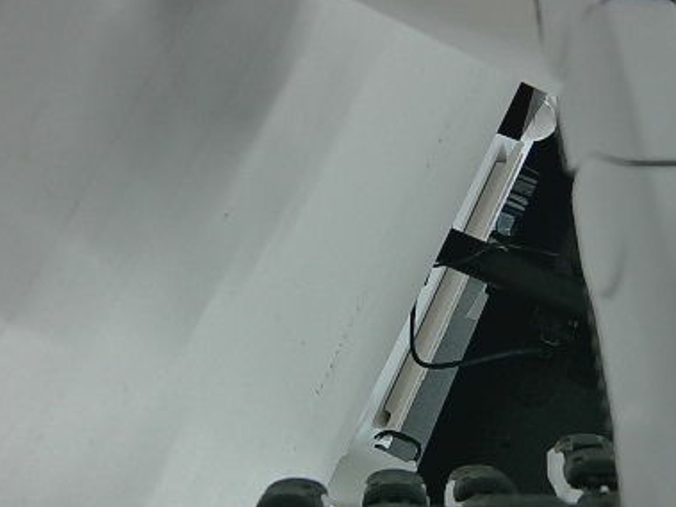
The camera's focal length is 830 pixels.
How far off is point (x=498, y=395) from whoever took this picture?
0.776 m

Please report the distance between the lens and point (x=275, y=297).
0.350 m

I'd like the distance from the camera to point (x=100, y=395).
0.255 m

